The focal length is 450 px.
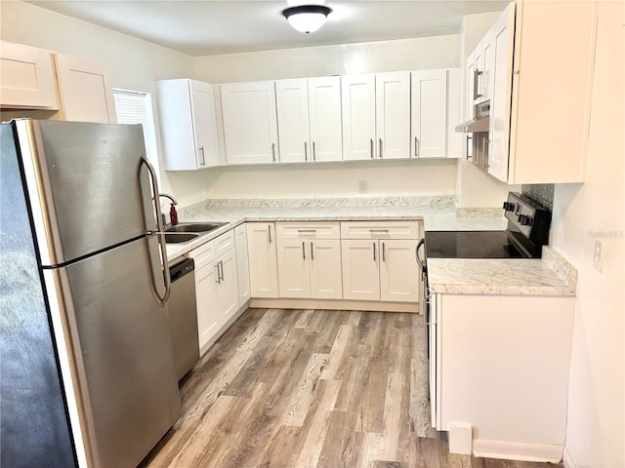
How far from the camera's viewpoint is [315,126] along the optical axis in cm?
411

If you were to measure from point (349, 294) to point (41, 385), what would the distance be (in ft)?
8.74

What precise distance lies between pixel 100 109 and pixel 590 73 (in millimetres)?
2488

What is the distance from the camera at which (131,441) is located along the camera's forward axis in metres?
2.10

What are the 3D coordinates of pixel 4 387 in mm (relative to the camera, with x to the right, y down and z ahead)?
(-1260, 629, 1852)

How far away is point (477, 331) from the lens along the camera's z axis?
2076 millimetres

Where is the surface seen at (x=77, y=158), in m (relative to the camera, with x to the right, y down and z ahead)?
(-0.92, -0.30, 1.78)

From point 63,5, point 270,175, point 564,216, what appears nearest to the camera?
point 564,216

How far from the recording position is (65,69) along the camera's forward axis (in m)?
2.38

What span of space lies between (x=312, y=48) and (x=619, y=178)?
3340 millimetres

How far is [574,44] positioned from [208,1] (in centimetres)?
203

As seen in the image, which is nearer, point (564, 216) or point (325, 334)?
point (564, 216)

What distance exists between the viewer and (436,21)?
3.52m

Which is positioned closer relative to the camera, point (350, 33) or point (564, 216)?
point (564, 216)

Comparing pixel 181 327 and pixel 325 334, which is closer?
pixel 181 327

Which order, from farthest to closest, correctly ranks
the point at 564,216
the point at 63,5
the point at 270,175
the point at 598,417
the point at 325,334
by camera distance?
1. the point at 270,175
2. the point at 325,334
3. the point at 63,5
4. the point at 564,216
5. the point at 598,417

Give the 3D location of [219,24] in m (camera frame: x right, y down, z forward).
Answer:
(-0.68, -1.53, 3.30)

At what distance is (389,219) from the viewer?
3.83 m

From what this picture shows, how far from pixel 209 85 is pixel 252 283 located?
74.0 inches

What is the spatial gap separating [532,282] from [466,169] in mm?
1777

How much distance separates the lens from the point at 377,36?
12.9 ft

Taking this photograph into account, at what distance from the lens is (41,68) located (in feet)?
7.36

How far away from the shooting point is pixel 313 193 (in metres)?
4.60
